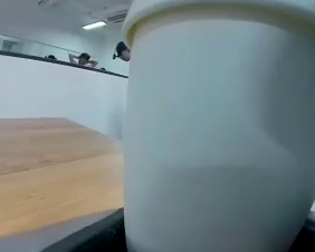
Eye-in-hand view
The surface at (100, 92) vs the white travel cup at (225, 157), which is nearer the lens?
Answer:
white travel cup at (225, 157)
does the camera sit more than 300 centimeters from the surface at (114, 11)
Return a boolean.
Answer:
True
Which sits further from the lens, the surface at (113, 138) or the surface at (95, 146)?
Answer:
surface at (113, 138)
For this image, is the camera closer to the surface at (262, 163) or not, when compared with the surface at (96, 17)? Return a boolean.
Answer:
True
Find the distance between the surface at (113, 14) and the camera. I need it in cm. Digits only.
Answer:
491.2
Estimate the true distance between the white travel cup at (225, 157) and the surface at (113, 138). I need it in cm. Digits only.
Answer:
54.9
